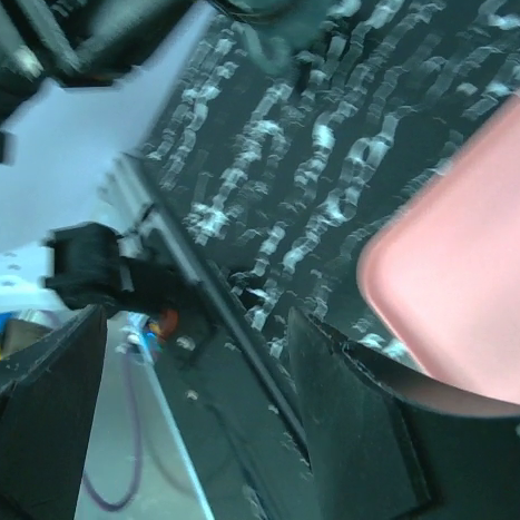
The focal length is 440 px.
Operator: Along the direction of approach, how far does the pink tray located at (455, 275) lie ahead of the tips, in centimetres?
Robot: ~9.2 cm
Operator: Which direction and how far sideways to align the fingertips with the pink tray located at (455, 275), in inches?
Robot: right: 6.7 in
